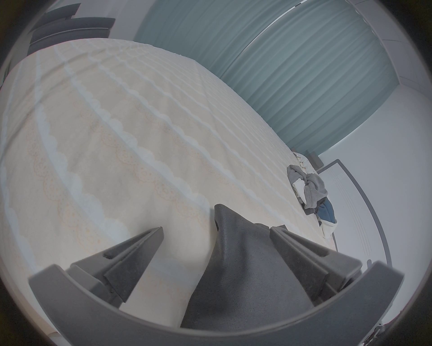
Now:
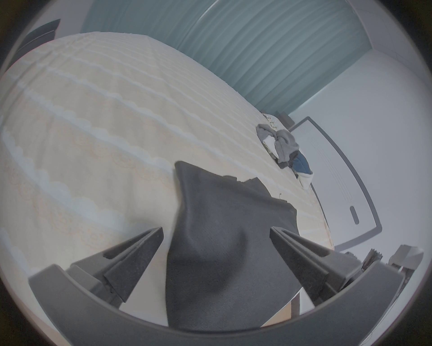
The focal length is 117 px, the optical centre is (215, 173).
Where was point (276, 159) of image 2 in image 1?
[303, 204]
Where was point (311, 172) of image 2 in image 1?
[335, 221]
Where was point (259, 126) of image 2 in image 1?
[290, 167]
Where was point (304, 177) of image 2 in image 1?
[327, 226]
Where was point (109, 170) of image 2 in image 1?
[149, 198]
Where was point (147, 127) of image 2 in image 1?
[191, 158]
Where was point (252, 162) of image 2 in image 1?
[281, 207]
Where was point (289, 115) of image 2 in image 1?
[319, 156]
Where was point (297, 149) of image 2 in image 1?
[325, 195]
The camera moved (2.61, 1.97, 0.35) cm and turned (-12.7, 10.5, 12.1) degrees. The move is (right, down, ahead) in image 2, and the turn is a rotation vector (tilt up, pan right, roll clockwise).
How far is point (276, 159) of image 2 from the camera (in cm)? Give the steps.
In image 1: (303, 204)
Lens distortion: too large to triangulate
Depth ≈ 46.7 cm
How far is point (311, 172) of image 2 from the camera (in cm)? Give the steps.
In image 1: (335, 221)
Lens distortion: too large to triangulate
Depth ≈ 57.6 cm
